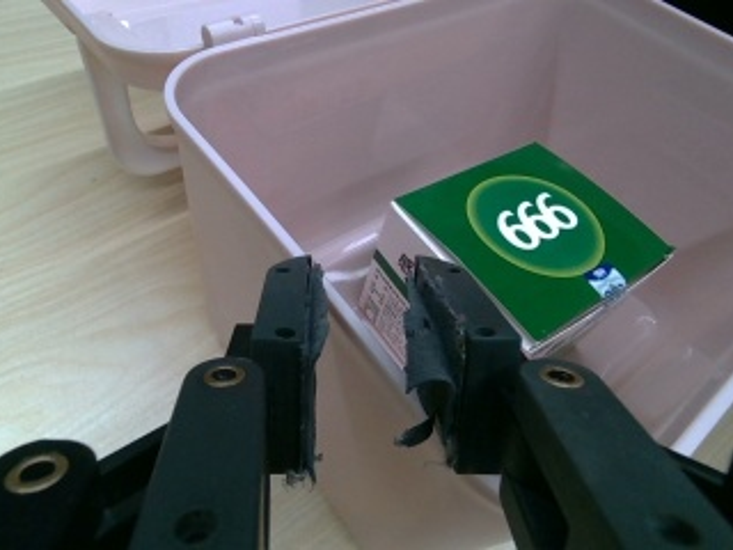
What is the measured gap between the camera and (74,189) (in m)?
0.271

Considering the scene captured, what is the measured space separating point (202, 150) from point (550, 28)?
8.13 inches

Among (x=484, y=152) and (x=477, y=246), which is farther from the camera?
(x=484, y=152)

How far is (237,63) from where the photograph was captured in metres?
0.164

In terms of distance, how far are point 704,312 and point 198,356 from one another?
0.808 ft

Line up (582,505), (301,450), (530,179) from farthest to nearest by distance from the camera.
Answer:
(530,179), (301,450), (582,505)

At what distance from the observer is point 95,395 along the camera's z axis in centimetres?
20.5

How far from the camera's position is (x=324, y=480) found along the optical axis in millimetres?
186

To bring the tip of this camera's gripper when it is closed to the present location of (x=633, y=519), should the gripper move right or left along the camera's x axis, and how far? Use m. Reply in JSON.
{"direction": "right", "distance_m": 0.026}

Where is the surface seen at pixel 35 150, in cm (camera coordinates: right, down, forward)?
(-20.1, -7.6, 28.3)

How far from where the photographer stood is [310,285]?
3.62 inches

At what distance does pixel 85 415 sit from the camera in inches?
7.86

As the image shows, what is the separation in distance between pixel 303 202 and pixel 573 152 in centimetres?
15.4

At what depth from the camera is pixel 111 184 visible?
278 millimetres

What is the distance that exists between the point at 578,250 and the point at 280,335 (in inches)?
5.96

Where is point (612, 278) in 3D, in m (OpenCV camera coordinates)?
(0.089, 0.001, 0.189)

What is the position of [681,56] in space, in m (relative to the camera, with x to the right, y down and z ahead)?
(0.136, -0.095, 0.227)

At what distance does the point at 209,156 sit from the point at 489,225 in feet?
0.377

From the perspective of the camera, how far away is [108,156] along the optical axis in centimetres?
29.1

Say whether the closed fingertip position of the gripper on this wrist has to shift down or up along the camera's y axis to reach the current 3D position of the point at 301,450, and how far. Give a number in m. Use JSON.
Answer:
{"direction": "down", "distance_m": 0.026}

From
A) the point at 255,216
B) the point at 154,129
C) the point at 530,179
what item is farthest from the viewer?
the point at 154,129

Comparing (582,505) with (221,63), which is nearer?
(582,505)

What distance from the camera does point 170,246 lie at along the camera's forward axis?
0.259 metres

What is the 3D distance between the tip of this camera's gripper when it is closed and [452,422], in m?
0.040

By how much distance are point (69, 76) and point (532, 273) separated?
1.094ft

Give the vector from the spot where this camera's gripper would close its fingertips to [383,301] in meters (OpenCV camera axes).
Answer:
(0.008, 0.010, 0.123)

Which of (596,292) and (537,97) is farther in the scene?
(537,97)
